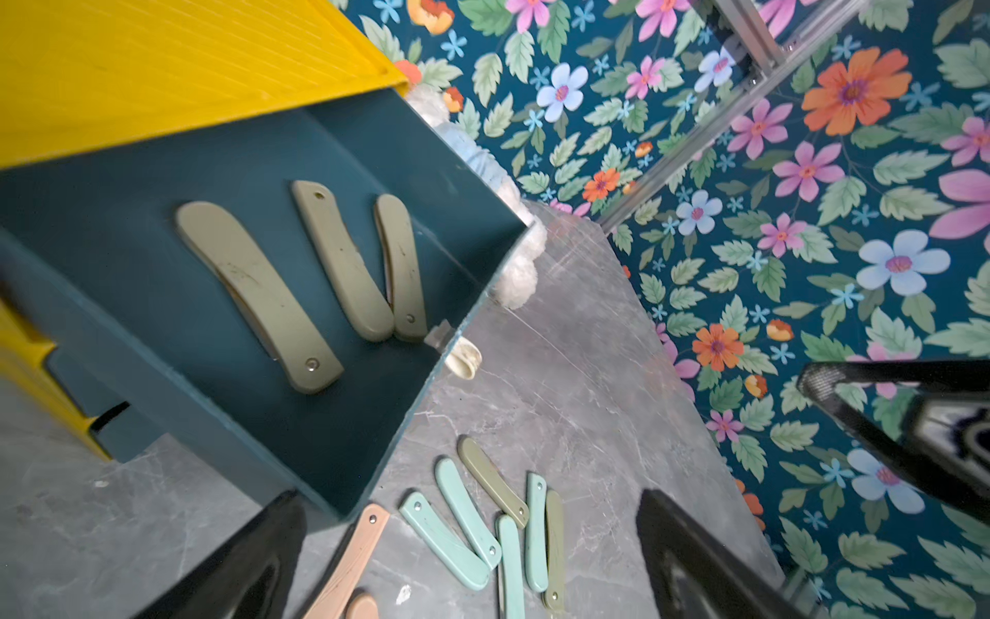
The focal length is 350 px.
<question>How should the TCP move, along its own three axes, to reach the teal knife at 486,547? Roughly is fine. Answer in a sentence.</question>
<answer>I can touch the teal knife at 486,547 with my fingertips by moving 1 cm right, 23 cm down and 13 cm forward.</answer>
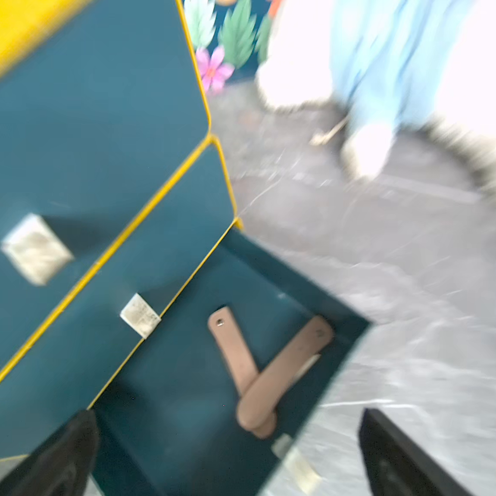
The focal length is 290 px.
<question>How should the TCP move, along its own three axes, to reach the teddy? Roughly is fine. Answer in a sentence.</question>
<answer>I can touch the teddy with my fingertips by moving 20 cm right, 11 cm up and 21 cm forward.</answer>
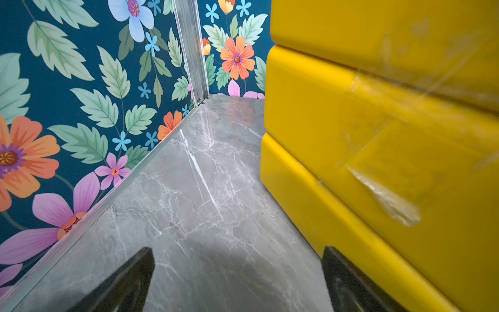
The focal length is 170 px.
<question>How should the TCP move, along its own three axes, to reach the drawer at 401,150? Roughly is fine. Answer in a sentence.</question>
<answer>I can touch the drawer at 401,150 with my fingertips by moving 7 cm right, 6 cm up and 1 cm forward.</answer>
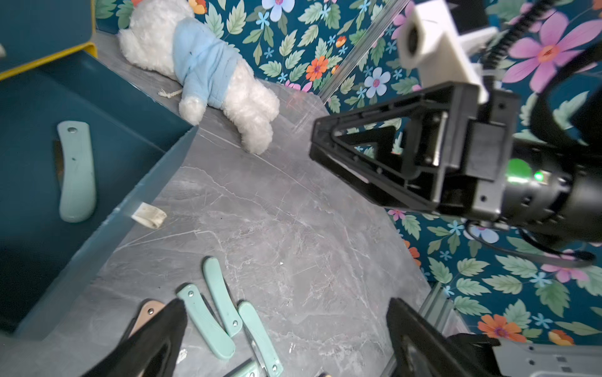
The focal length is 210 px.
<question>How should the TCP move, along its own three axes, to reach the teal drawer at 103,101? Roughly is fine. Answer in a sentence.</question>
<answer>I can touch the teal drawer at 103,101 with my fingertips by moving 20 cm left, 7 cm up and 17 cm forward.</answer>
